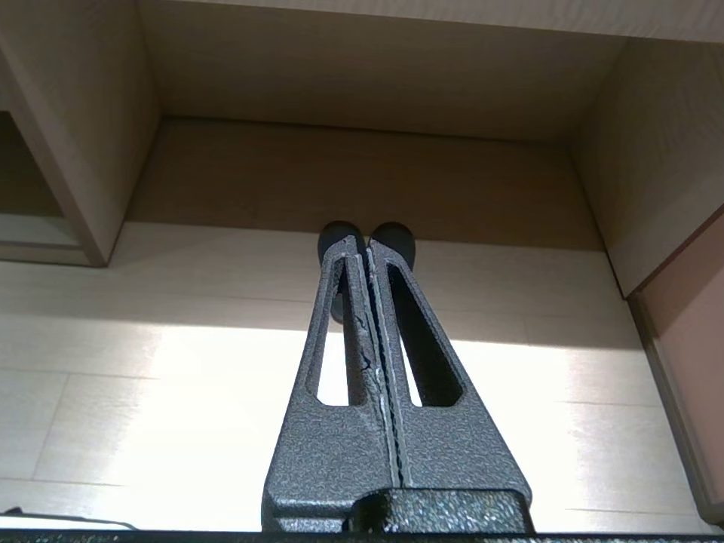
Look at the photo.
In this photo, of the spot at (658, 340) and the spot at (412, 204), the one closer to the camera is the spot at (658, 340).
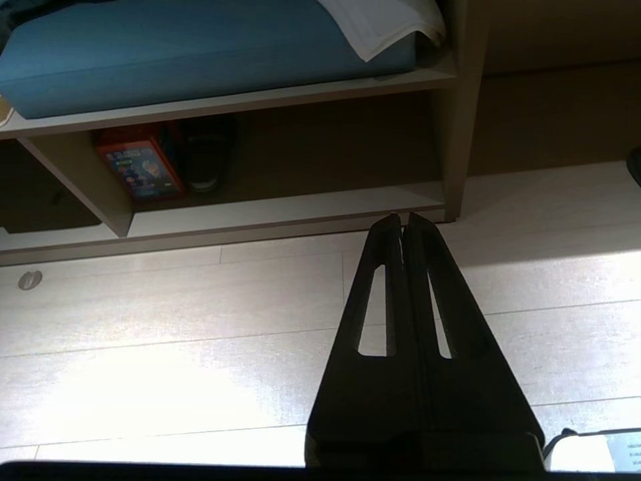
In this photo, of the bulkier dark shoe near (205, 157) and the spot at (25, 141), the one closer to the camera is the spot at (25, 141).
